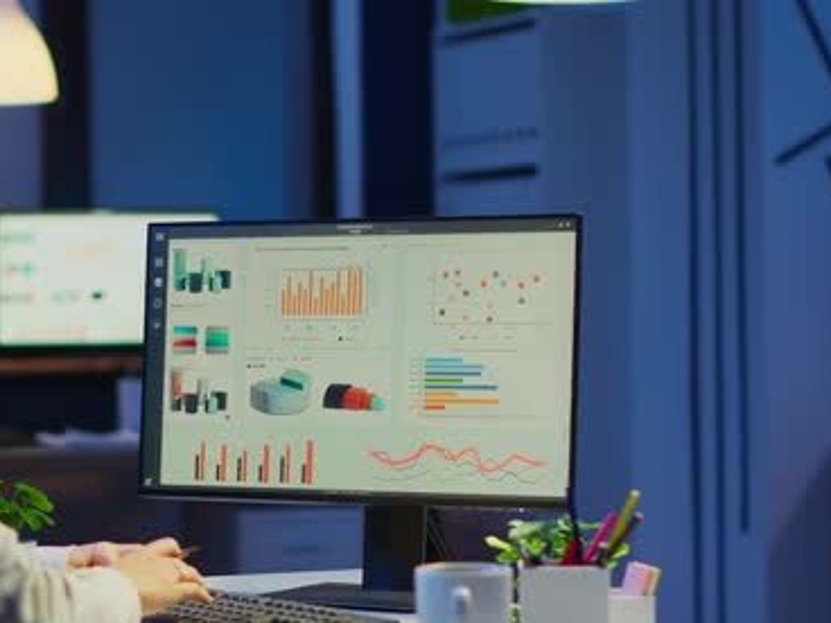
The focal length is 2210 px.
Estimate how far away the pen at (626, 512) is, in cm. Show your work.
Opposite edges: (639, 490), (611, 542)
Real span across the view ≈ 5.7 cm
Span in pixels = √((639 - 611)² + (542 - 490)²) = 59 px
Depth = focal length × real span / span in pixels = 2210 × 5.7 / 59 = 213.5 cm
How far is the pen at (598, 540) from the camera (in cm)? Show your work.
Opposite edges: (615, 511), (585, 562)
Real span across the view ≈ 5.6 cm
Span in pixels = √((615 - 585)² + (562 - 511)²) = 59 px
Depth = focal length × real span / span in pixels = 2210 × 5.6 / 59 = 209.8 cm
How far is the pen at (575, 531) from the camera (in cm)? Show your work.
Opposite edges: (572, 485), (568, 564)
Real span across the view ≈ 7.6 cm
Span in pixels = √((572 - 568)² + (564 - 485)²) = 79 px
Depth = focal length × real span / span in pixels = 2210 × 7.6 / 79 = 212.6 cm
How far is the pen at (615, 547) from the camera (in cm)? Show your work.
Opposite edges: (637, 514), (598, 565)
Real span across the view ≈ 6.1 cm
Span in pixels = √((637 - 598)² + (565 - 514)²) = 64 px
Depth = focal length × real span / span in pixels = 2210 × 6.1 / 64 = 210.6 cm
